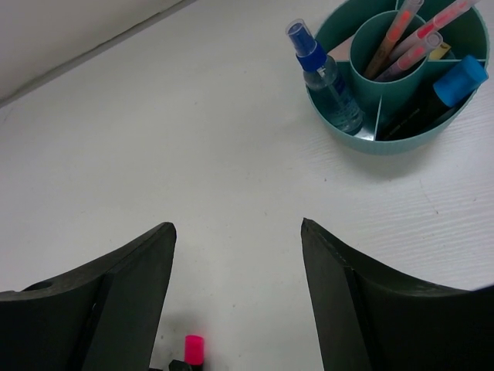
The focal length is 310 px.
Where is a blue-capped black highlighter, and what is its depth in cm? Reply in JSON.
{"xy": [467, 75], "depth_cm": 23.7}
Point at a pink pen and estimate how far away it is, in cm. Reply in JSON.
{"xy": [441, 19], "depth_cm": 20.7}
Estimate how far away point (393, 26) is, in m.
0.246
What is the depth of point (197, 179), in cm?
44.1
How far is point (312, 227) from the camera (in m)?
0.129
